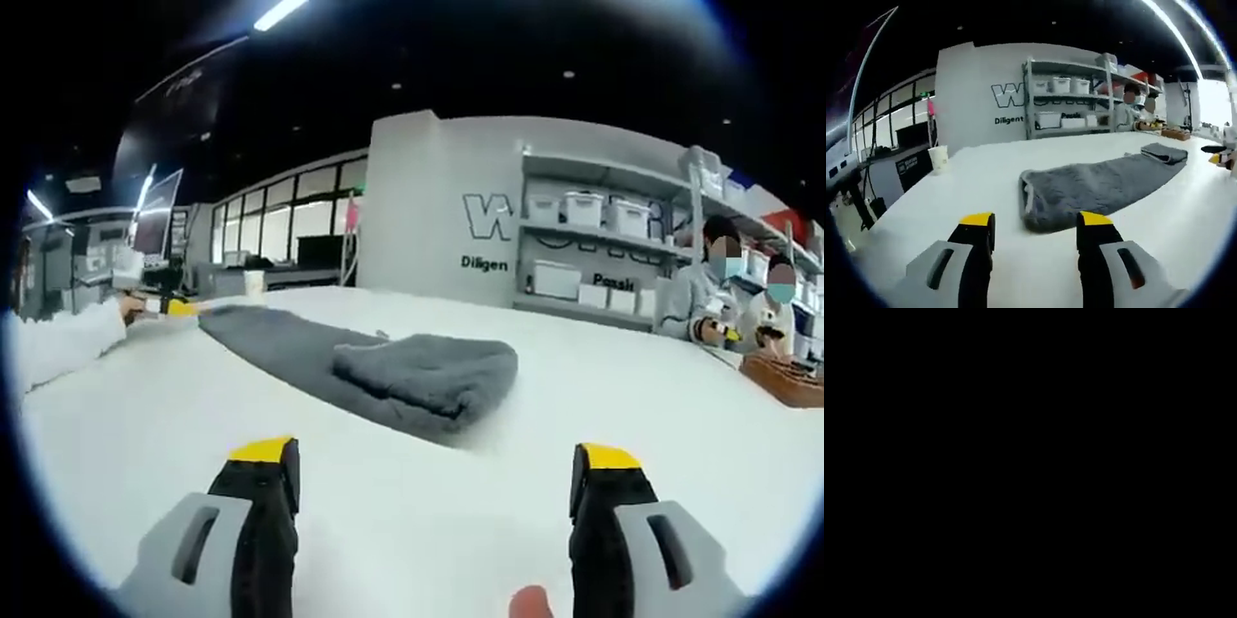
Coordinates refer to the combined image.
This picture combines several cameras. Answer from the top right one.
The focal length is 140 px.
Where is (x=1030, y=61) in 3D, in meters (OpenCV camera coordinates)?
(-0.056, -1.370, 1.676)

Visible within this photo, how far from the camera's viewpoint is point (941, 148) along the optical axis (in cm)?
36.7

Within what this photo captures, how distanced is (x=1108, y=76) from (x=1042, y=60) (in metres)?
1.285

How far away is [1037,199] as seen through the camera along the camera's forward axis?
180 mm

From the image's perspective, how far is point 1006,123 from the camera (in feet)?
8.017

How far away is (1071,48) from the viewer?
2334 millimetres

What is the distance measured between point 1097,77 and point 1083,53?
71.2 cm

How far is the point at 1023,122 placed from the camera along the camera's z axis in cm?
251.2

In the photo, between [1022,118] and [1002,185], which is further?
[1022,118]

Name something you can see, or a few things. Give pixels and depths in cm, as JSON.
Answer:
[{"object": "grey towel", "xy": [1096, 186], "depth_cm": 21.5}, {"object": "broad white table", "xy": [954, 186], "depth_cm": 28.3}]

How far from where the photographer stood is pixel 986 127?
2367mm

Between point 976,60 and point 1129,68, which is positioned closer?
point 976,60

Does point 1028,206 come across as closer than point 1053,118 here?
Yes

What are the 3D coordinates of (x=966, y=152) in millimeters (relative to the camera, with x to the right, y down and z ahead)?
(-368, -6, 674)

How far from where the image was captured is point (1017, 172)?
357 millimetres

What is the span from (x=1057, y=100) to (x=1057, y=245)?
2.729 metres

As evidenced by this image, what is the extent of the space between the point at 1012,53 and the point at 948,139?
2.079 metres

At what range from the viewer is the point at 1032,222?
151mm
